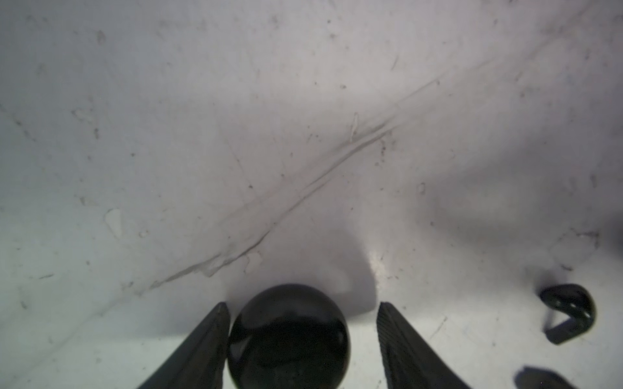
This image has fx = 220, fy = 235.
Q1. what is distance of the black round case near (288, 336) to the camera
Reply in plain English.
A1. The black round case near (288, 336) is at a depth of 8.1 cm.

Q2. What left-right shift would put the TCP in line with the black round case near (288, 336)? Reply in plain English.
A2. Centering the tool tip on the black round case near (288, 336) calls for a sideways translation of 0.7 cm to the left.

